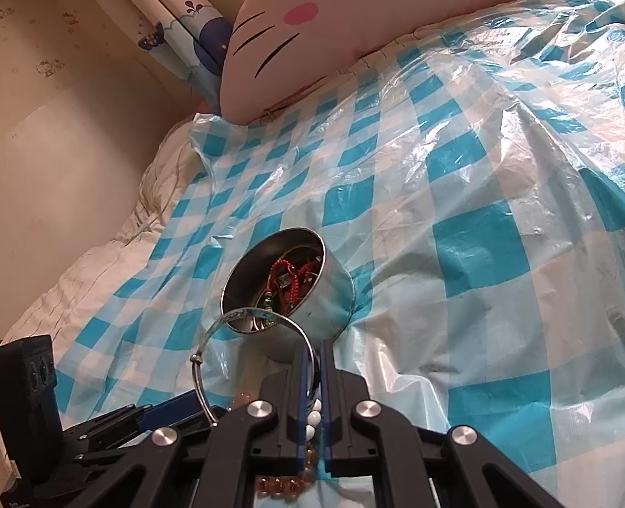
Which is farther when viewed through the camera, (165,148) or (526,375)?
(165,148)

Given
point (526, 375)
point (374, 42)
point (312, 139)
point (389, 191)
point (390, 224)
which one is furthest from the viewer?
point (374, 42)

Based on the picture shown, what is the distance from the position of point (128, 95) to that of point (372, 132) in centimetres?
109.4

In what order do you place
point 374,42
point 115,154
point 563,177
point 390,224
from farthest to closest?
point 115,154 > point 374,42 > point 390,224 > point 563,177

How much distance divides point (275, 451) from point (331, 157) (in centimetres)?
39.4

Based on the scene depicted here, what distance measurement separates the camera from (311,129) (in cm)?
59.8

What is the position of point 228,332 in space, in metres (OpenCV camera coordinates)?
(-0.081, 0.075, 0.278)

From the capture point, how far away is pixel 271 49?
697 millimetres

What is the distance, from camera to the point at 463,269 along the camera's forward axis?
16.8 centimetres

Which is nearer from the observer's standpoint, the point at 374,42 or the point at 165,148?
the point at 374,42

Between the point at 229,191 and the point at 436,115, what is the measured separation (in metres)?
0.44

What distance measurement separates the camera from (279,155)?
613mm

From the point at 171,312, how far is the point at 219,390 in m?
0.19

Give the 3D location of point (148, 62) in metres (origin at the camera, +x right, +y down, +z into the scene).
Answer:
(-0.713, -0.861, 1.001)

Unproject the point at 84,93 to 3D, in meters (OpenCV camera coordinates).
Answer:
(-0.836, -0.616, 0.773)

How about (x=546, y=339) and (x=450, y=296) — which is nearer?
(x=546, y=339)

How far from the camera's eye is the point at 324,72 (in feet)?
2.43

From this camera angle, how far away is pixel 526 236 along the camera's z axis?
0.15m

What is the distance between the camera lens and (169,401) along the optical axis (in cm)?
19.5

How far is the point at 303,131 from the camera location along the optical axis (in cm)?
61.6

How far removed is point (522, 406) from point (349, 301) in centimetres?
14.2

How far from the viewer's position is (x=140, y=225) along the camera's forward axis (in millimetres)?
787

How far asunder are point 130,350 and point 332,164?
0.37 meters
